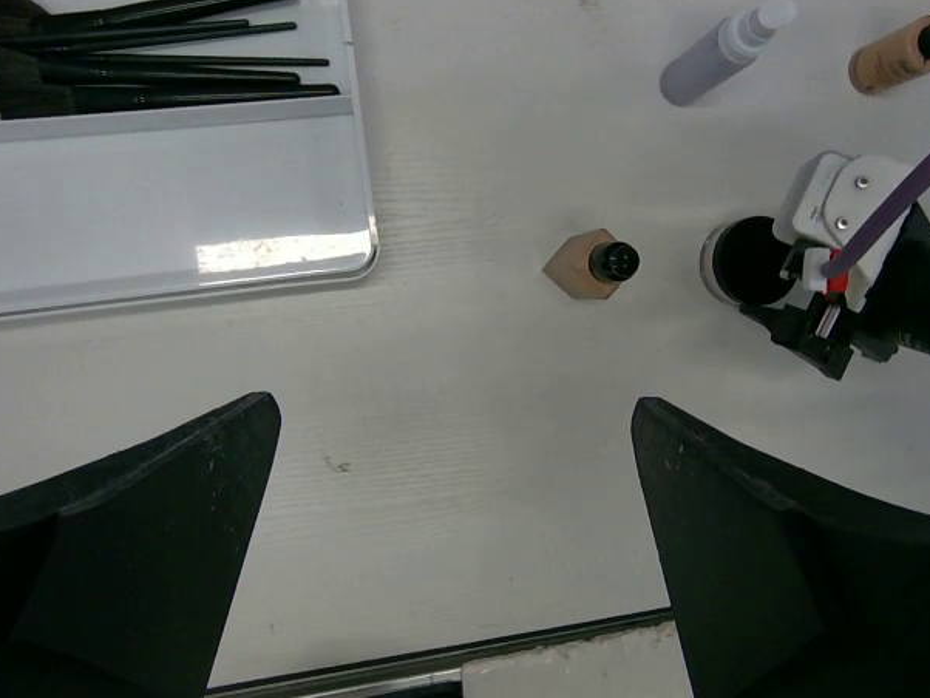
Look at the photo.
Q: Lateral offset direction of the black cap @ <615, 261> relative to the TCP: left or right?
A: right
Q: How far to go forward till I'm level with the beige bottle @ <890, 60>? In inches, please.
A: approx. 12.8 inches
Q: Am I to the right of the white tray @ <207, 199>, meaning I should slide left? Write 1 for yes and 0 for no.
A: 1
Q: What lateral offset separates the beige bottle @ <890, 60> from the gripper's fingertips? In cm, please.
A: right 28.7 centimeters
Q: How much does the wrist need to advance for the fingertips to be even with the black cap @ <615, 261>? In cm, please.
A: approx. 15.7 centimeters
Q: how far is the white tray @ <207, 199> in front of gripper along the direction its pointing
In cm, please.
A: approx. 22.0 centimeters
